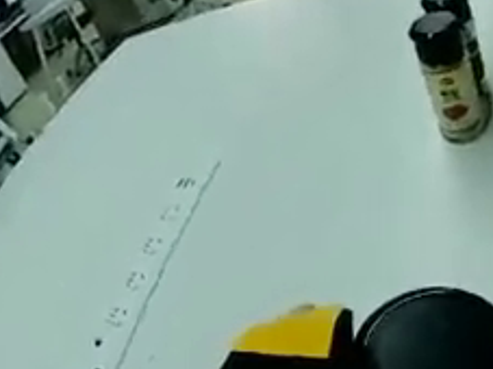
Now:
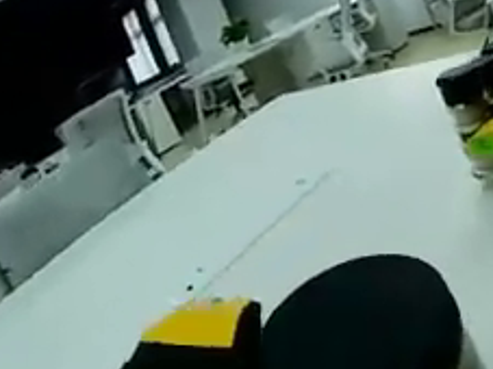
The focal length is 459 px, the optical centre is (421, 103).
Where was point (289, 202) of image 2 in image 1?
[179, 217]
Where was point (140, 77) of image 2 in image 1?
out of view
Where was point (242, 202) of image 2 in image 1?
[116, 215]
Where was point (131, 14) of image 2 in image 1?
out of view
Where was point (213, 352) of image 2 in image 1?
on the gripper
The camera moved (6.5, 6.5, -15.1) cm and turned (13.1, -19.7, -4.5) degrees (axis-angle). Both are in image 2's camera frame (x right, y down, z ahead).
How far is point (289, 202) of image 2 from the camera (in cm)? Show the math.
In image 1: (179, 217)
Lens distortion: too large to triangulate
Estimated depth: about 58.4 cm
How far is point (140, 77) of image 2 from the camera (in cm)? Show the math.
In image 1: out of view, so can't triangulate
Estimated depth: about 518.4 cm
